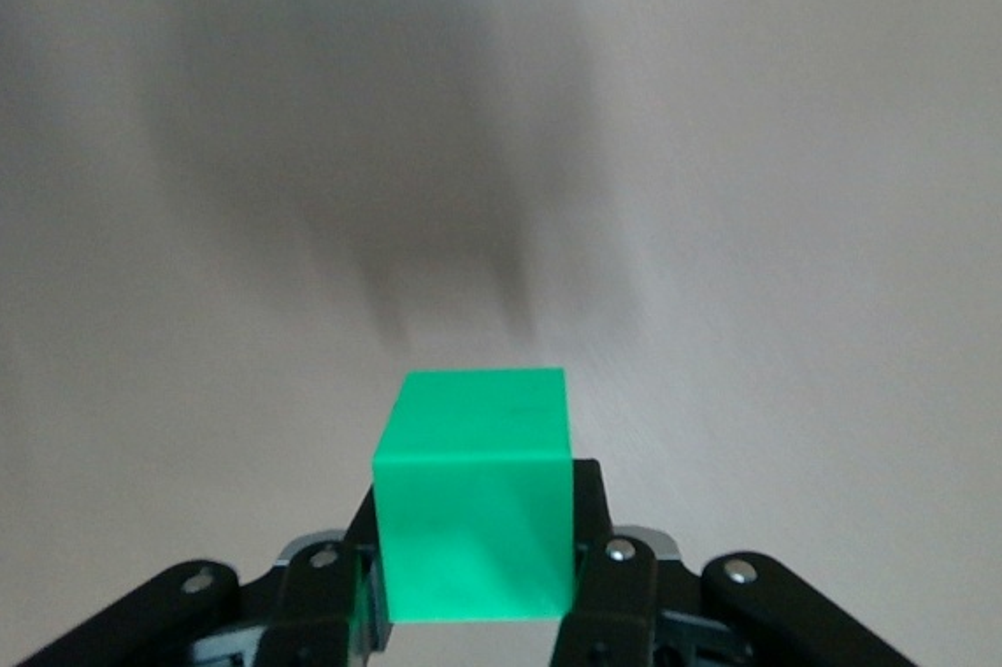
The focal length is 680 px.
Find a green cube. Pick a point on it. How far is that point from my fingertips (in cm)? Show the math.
Where the fingertips would meet: pixel (489, 495), depth: about 16.4 cm
Green cube: pixel (472, 457), depth: about 12.0 cm
Forward = object depth - fingertip depth = 12.0 - 16.4 = -4.4 cm
Right of the fingertips: about 0.0 cm
Down from the fingertips: about -2.3 cm
Total distance = sqrt(forward^2 + right^2 + down^2) = sqrt((-4.4)^2 + 0.0^2 + (-2.3)^2) = 5.0 cm
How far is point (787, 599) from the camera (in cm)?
10.1
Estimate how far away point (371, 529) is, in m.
0.13
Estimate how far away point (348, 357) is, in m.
0.23
